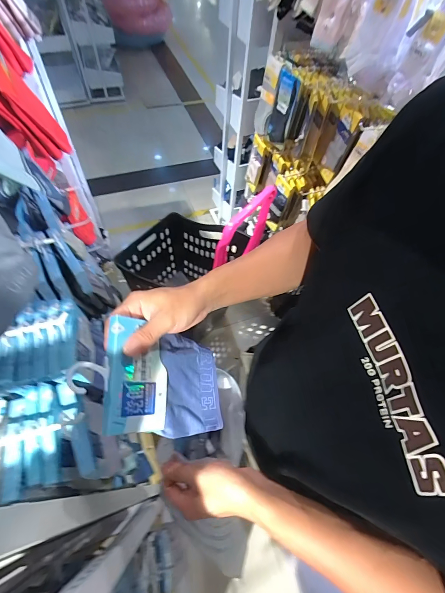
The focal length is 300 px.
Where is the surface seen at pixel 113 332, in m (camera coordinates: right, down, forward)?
(-0.118, 0.039, 0.324)

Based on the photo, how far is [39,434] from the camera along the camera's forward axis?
0.35m

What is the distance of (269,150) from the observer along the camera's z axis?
1.34 m

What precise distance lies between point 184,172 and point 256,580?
2.60m

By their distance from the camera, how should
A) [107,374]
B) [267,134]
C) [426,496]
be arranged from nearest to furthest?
[426,496] → [107,374] → [267,134]

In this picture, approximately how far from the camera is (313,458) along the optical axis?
1.100 ft

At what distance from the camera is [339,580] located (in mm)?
303

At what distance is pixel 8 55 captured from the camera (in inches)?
23.71

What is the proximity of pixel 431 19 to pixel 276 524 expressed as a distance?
0.91m

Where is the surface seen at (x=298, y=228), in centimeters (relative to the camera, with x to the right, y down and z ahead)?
(11.7, -10.4, 45.9)

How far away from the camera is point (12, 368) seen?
406 millimetres

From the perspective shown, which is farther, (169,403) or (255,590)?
(255,590)

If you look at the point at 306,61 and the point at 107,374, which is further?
the point at 306,61

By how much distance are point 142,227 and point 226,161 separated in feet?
2.80

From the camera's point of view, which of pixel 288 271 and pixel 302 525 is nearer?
pixel 302 525

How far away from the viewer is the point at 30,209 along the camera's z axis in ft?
1.99

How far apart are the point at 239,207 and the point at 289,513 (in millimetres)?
1735

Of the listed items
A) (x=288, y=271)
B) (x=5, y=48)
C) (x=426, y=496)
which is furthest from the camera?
(x=5, y=48)

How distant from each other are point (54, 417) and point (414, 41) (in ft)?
3.13

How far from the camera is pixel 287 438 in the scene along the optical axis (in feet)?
1.30

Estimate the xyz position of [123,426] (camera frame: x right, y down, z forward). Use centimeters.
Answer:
(-10.0, 13.1, 30.0)

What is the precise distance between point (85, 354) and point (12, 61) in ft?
2.09

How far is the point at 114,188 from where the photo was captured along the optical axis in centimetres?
230.1
